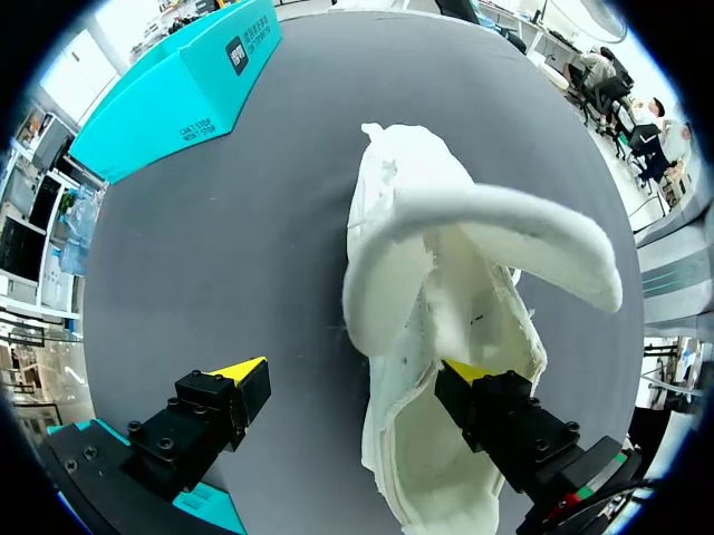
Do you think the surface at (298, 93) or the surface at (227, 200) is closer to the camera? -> The surface at (227, 200).
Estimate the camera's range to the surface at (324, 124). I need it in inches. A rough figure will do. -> Approximately 9 inches.
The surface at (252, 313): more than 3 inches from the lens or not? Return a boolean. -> True
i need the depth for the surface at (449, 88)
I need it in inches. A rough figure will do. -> Approximately 9 inches.
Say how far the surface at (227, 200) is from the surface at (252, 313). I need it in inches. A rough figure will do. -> Approximately 5 inches.
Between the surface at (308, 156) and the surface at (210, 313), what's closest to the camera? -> The surface at (210, 313).
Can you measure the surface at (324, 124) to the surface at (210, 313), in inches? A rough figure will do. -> Approximately 9 inches.
